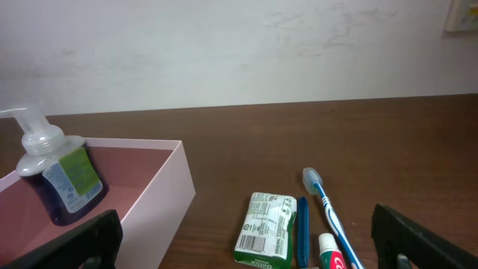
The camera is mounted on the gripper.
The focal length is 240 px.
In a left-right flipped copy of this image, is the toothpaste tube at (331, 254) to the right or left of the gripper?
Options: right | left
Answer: left
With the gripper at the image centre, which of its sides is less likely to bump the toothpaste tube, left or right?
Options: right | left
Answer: left
